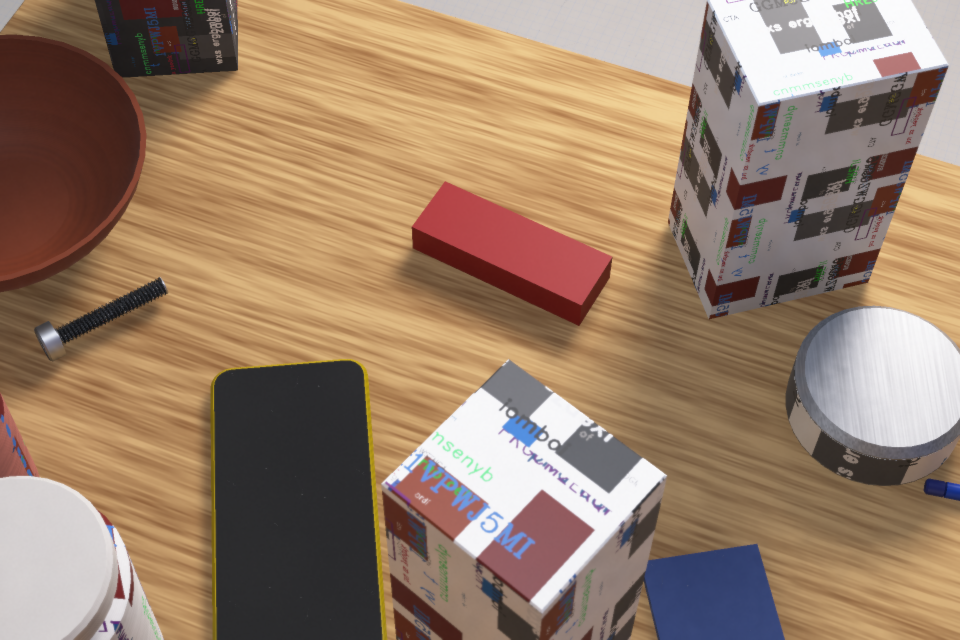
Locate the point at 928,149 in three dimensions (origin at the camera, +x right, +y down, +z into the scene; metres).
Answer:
(0.547, -0.208, 1.935)

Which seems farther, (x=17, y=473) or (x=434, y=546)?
(x=17, y=473)

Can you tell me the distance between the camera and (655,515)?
0.556m

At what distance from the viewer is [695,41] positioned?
203.0 cm

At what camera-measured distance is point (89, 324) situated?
79.2cm

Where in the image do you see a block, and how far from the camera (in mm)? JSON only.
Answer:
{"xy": [512, 252], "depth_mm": 808}

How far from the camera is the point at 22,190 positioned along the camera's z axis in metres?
0.846

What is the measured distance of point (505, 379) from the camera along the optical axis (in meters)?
0.554

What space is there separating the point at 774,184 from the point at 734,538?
0.166m

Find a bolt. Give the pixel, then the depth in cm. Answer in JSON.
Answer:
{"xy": [96, 318], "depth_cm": 79.2}

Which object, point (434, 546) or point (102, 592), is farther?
point (102, 592)

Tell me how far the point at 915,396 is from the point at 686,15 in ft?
4.531

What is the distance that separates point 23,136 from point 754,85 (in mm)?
410

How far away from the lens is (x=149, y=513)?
747mm

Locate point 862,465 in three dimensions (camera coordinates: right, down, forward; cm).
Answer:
(17.8, 6.8, 74.0)

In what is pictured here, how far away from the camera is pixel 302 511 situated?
73.9cm

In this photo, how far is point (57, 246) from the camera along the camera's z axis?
2.707ft

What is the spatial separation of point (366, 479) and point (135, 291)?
0.159 m

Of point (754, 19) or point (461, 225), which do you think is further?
point (461, 225)
